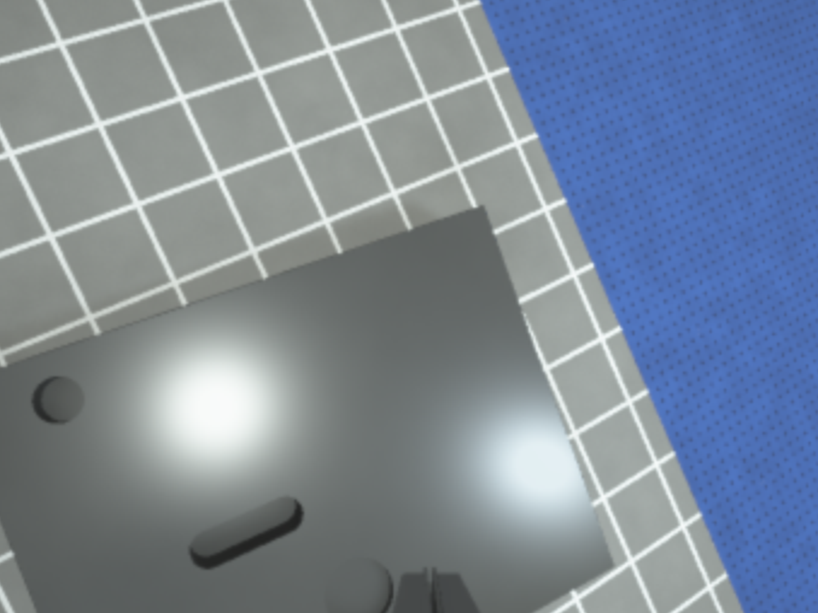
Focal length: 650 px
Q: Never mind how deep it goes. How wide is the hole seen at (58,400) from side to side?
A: 1.6 centimetres
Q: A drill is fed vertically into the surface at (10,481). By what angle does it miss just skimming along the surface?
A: 90°
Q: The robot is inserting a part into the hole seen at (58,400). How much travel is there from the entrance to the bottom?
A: 1.5 centimetres
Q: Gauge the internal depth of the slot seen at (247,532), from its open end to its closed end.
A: 1.8 centimetres
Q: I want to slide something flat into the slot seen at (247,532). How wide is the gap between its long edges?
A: 1.4 centimetres
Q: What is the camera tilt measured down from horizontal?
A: 70°
